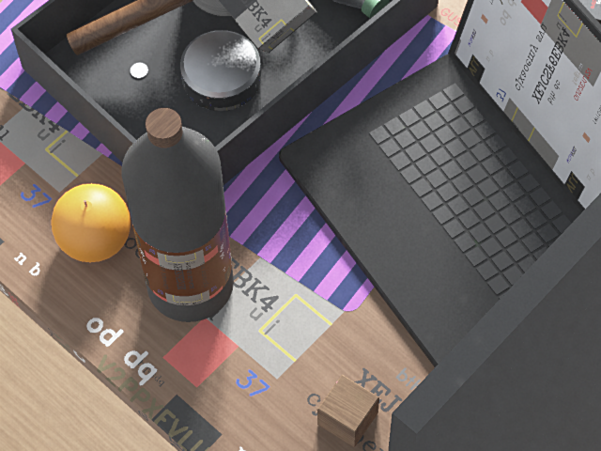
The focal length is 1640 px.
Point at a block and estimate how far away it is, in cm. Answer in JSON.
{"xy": [347, 411], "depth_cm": 154.4}
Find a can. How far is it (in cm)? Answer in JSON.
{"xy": [221, 70], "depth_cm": 172.6}
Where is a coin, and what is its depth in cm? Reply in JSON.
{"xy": [139, 70], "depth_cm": 176.7}
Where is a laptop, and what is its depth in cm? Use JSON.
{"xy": [464, 164], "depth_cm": 169.9}
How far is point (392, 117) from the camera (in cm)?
172.7
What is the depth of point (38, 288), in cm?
165.4
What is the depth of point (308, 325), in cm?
163.2
